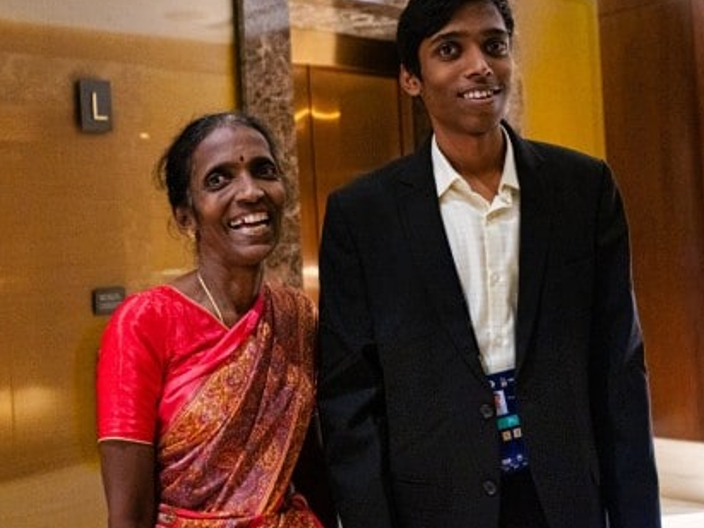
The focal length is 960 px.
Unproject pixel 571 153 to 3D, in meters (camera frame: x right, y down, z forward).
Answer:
(0.42, -0.21, 1.83)

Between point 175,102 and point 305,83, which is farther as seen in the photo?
point 305,83

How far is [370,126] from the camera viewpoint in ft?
15.9

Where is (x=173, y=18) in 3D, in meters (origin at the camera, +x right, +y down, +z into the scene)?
(-0.67, -0.92, 3.61)

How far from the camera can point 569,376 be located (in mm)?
1676

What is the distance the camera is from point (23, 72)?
320 cm

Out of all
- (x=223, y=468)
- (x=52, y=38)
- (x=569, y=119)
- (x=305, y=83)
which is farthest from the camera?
(x=569, y=119)

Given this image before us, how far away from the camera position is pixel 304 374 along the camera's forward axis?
5.67ft

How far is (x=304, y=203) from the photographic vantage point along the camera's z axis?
4490mm

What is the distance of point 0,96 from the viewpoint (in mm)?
3139

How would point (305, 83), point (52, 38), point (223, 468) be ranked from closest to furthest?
point (223, 468) < point (52, 38) < point (305, 83)

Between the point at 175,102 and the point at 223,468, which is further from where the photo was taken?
the point at 175,102

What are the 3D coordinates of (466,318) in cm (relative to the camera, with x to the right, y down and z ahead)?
(20, 9, 168)

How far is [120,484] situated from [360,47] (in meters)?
3.55

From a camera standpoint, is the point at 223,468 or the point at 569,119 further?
the point at 569,119

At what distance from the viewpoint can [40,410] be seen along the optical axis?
125 inches

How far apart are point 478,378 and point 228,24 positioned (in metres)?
2.52

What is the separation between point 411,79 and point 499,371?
0.58 metres

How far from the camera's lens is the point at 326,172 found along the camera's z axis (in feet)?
15.2

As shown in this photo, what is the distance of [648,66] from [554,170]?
4.14 meters

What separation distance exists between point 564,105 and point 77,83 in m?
3.10

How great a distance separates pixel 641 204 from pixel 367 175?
13.8ft

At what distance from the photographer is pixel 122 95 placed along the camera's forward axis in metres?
3.44
